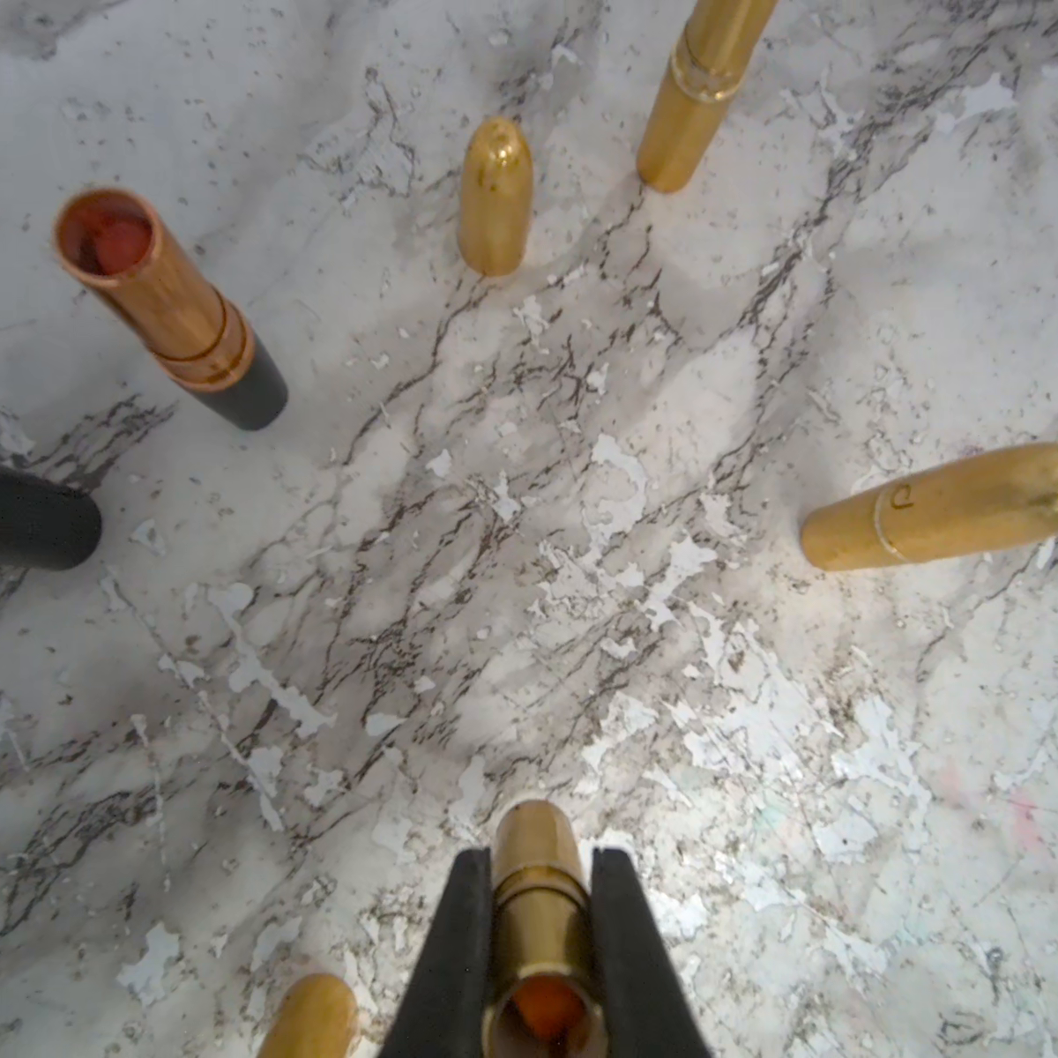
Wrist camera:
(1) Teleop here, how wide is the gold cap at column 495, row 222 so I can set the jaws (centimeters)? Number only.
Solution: 1.8
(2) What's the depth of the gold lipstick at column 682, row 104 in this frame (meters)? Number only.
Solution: 0.149
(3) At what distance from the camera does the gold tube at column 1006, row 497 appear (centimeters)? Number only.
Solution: 11.1
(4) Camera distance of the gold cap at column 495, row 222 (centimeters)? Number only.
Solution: 14.8
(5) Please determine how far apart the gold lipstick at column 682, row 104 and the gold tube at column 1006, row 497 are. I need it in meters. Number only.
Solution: 0.114
